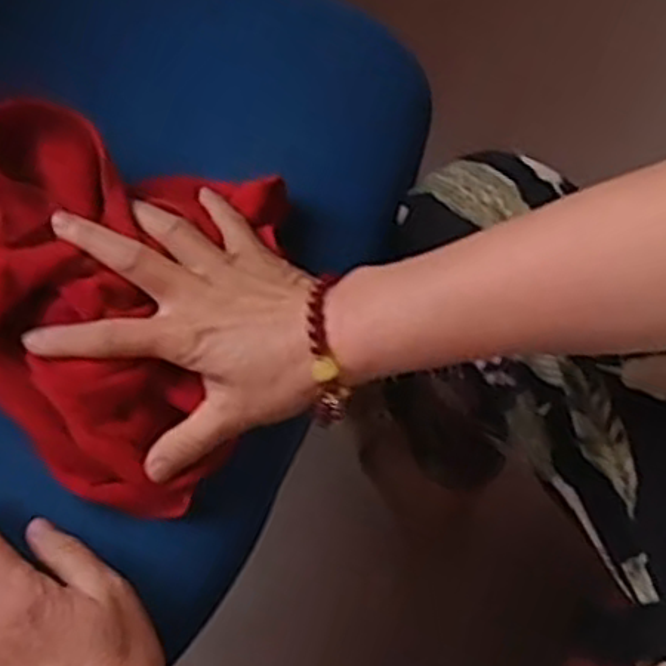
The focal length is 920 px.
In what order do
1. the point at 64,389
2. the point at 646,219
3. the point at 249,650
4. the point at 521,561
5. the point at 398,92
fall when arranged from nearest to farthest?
the point at 646,219 → the point at 64,389 → the point at 398,92 → the point at 249,650 → the point at 521,561

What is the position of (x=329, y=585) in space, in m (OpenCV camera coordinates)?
(-0.005, 0.270, 0.960)

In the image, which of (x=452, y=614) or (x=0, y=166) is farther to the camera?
(x=452, y=614)

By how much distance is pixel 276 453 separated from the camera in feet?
1.682

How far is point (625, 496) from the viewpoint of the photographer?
0.495m

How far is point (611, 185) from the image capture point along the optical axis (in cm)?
38.2

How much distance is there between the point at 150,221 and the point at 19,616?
0.698 feet

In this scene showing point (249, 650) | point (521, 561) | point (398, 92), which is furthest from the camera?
point (521, 561)

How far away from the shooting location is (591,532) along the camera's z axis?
530 mm

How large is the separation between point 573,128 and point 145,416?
183.5cm

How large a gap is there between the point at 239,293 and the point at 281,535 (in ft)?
1.803

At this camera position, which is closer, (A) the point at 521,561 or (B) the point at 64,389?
(B) the point at 64,389

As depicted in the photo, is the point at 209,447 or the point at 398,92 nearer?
the point at 209,447

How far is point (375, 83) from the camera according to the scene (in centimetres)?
62.6

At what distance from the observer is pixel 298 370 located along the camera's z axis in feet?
1.429

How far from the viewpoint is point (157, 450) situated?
18.21 inches

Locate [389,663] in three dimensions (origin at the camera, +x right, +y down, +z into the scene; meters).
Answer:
(0.059, 0.350, 0.944)

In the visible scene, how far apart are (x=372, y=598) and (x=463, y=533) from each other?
0.414 ft

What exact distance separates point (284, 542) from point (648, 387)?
1.830ft

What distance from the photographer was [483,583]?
0.992 m

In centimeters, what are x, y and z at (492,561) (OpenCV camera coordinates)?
(17.4, 25.3, 100.1)

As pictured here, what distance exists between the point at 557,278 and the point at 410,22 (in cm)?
172.7

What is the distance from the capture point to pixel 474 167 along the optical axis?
1.754 feet
